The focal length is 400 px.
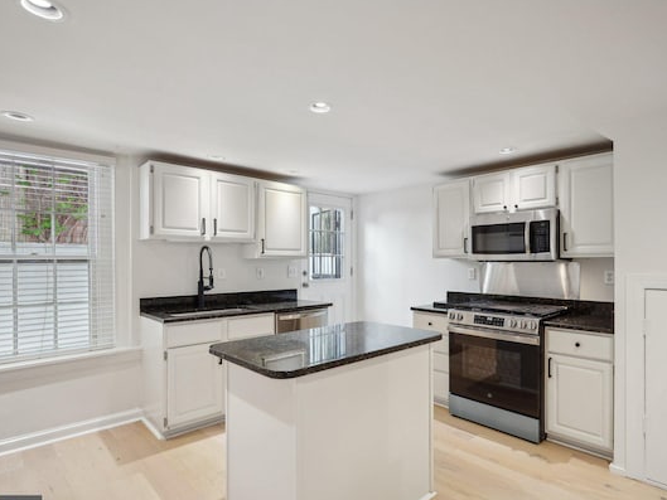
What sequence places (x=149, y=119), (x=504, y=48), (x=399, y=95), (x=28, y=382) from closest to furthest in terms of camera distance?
(x=504, y=48) → (x=399, y=95) → (x=149, y=119) → (x=28, y=382)

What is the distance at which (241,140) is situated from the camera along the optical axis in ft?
10.2

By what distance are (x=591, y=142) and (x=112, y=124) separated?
3.49 metres

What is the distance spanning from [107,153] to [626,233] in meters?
4.01

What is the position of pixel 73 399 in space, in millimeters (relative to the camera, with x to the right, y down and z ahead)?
(-2078, 1210, 3309)

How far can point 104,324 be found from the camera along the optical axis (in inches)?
138

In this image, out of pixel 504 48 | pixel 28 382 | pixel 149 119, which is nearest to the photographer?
pixel 504 48

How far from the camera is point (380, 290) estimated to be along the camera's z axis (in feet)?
17.0

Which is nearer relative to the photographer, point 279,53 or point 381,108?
point 279,53

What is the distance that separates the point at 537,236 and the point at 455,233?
82 cm

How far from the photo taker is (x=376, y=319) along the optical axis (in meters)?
5.23

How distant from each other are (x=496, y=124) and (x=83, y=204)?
10.9ft

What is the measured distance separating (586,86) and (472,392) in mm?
2457

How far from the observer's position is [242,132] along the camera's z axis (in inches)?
114

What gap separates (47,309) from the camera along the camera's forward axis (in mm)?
3251

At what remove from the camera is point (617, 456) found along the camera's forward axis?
96.8 inches

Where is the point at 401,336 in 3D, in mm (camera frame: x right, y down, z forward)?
(393, 496, 2227)

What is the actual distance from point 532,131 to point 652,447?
85.9 inches

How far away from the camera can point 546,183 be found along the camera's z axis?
3171 millimetres

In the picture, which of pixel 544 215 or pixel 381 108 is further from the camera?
pixel 544 215

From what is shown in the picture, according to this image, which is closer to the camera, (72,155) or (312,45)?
(312,45)

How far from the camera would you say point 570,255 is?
10.0ft

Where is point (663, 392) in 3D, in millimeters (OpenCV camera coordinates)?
(2003, 863, 2261)
